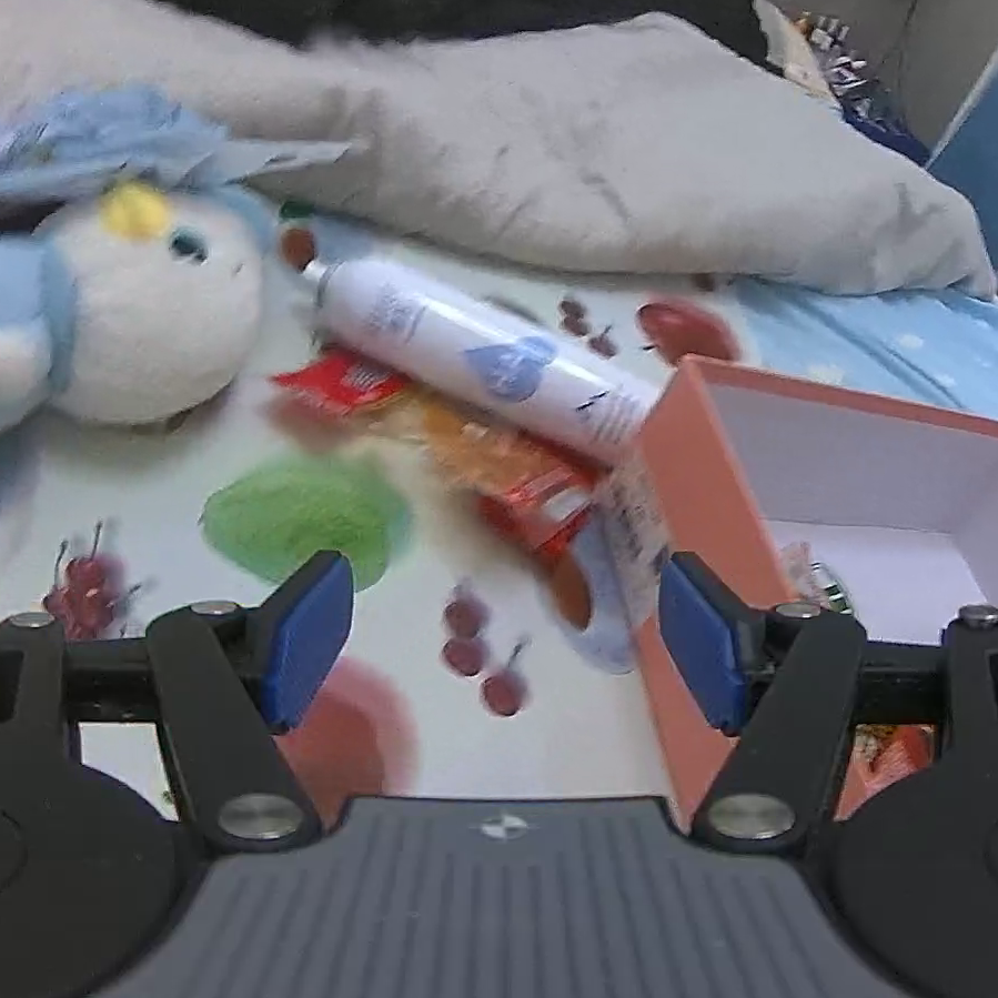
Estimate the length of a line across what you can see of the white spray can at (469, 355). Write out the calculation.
True size ≈ 5.8 cm
Opposite edges: (451, 396), (493, 306)
Size in pixels = √((493 − 451)² + (396 − 306)²) = 99 px
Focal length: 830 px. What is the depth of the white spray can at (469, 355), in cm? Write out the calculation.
Depth = focal length × true size ÷ size in pixels = 830 × 5.8 ÷ 99 = 48.6 cm
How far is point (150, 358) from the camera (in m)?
0.351
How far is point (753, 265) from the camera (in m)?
0.704
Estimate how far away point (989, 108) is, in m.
1.717
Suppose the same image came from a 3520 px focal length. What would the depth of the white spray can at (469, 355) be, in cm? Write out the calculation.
Depth = focal length × true size ÷ size in pixels = 3520 × 5.8 ÷ 99 = 206.2 cm
